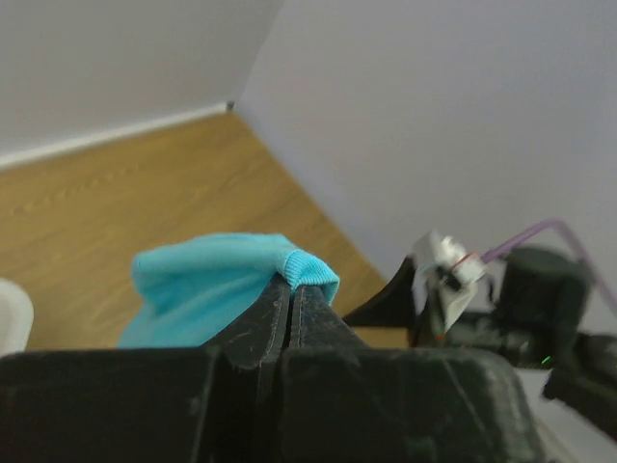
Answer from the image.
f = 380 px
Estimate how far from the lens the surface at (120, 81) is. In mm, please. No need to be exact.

530 mm

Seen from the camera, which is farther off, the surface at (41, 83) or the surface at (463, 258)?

The surface at (41, 83)

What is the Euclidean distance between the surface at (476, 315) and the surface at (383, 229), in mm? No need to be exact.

388 mm

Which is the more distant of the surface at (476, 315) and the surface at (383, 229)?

The surface at (383, 229)

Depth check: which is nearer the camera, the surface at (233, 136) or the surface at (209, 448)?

The surface at (209, 448)

